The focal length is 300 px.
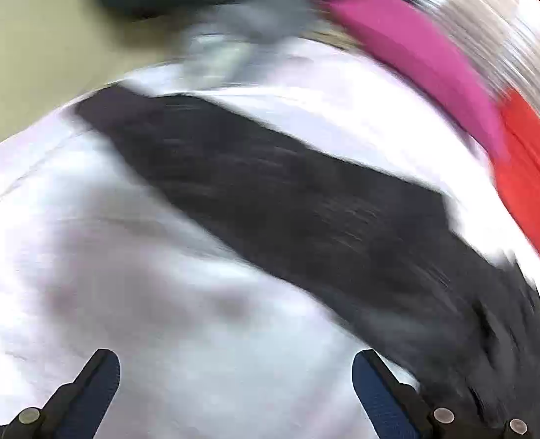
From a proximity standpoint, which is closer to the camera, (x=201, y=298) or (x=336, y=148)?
(x=201, y=298)

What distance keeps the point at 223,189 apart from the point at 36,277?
16.1 centimetres

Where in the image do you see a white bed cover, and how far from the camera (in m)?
[135, 303], 0.178 m

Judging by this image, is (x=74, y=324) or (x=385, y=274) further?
(x=385, y=274)

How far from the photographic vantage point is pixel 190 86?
1.180 feet

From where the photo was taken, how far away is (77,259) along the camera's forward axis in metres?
0.181

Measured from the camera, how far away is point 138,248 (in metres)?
0.201

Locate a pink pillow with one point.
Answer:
(417, 52)

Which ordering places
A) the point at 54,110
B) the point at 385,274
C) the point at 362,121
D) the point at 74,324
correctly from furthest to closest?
1. the point at 362,121
2. the point at 54,110
3. the point at 385,274
4. the point at 74,324

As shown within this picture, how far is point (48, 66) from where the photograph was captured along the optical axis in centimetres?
22.6

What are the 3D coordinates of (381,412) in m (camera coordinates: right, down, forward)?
(0.039, 0.061, 0.081)

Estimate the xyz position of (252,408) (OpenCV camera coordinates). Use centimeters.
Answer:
(-0.8, 11.6, 16.2)

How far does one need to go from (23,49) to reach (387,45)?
504mm

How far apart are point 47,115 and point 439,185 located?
0.557 metres

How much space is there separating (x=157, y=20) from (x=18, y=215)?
300 millimetres

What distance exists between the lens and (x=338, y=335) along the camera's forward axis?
20.8 cm

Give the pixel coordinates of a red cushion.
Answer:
(531, 171)

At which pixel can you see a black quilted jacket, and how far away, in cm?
(313, 204), 25.3 cm

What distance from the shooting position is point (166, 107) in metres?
0.290

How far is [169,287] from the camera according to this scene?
0.191m

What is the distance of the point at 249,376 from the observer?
174 millimetres
